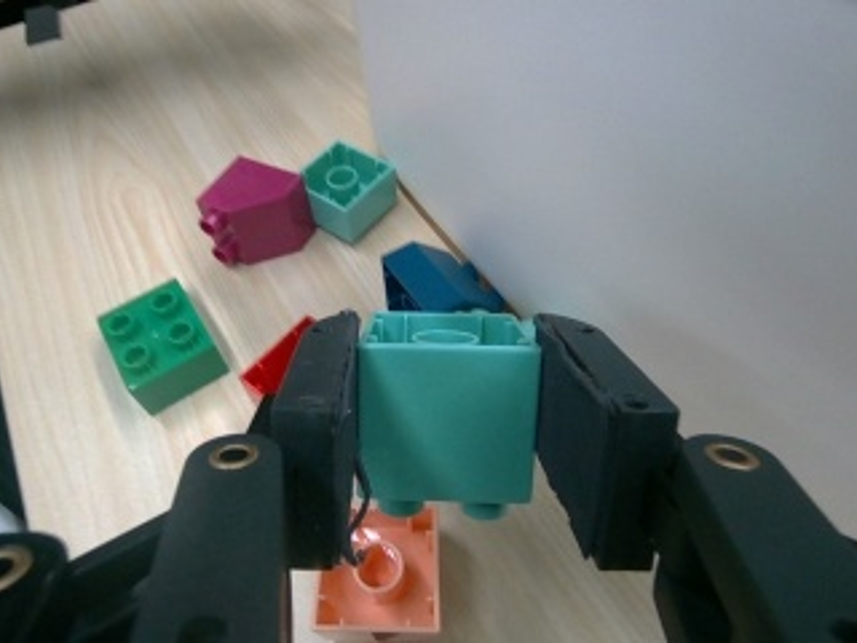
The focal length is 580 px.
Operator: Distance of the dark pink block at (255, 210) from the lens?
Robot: ~221 mm
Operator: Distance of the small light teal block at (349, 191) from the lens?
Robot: ~237 mm
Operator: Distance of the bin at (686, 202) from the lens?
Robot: ~110 mm
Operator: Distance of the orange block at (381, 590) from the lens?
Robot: ~144 mm
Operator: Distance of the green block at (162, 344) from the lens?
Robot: ~200 mm
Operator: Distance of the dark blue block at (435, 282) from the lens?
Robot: ~191 mm
